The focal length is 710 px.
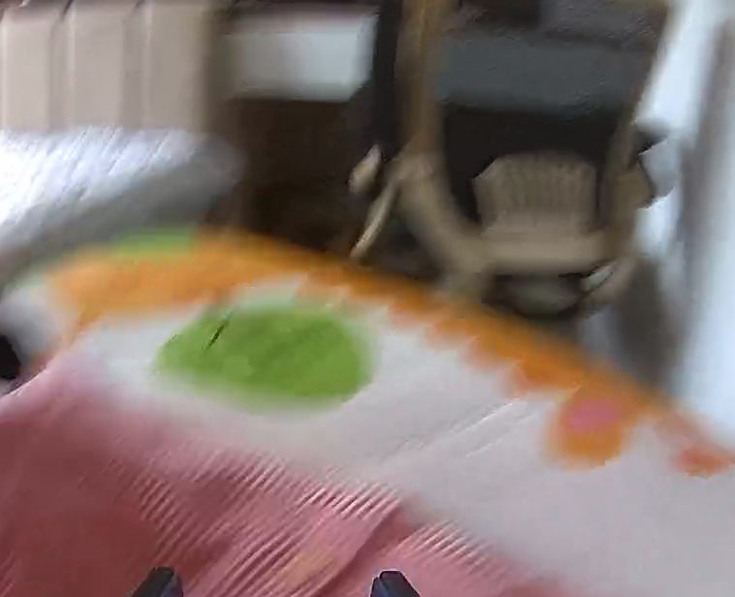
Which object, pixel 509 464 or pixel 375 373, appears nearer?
pixel 509 464

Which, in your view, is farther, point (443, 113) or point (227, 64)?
point (227, 64)

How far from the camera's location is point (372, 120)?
3.326 feet

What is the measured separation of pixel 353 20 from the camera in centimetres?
151.6

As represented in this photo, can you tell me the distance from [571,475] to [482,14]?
2.790 feet

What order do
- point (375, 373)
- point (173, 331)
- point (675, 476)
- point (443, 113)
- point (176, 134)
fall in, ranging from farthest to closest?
1. point (176, 134)
2. point (443, 113)
3. point (173, 331)
4. point (375, 373)
5. point (675, 476)

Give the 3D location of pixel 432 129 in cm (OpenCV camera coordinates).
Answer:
(10.3, -26.0, 109.5)

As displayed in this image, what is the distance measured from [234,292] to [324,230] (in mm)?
1270

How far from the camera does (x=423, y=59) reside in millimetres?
1017

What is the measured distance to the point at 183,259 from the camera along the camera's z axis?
0.647m

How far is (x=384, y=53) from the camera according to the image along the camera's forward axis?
99.1 centimetres

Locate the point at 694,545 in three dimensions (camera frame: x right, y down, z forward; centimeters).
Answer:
(14.6, 10.1, 28.3)

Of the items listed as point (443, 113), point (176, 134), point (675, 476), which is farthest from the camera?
point (176, 134)

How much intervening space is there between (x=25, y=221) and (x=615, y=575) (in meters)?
0.791

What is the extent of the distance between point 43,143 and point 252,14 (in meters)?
0.556

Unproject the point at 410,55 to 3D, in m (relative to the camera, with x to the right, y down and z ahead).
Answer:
(0.068, -0.349, 1.006)

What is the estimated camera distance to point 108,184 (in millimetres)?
1045

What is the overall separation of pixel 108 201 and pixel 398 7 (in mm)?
496

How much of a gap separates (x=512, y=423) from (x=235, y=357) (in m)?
0.184

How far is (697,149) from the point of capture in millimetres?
1188

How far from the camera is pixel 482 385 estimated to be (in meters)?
0.420

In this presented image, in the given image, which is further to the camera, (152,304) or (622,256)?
(622,256)

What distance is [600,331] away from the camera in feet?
5.491
